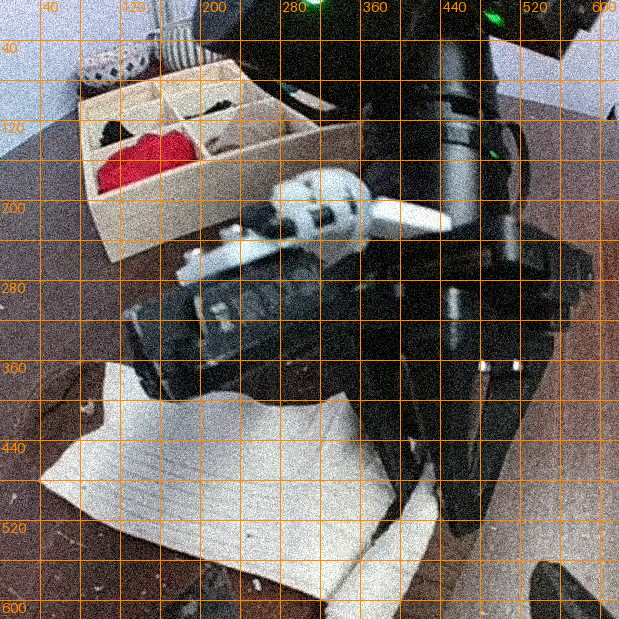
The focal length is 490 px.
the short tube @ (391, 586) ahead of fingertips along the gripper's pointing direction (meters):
0.035
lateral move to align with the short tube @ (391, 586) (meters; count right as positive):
+0.003
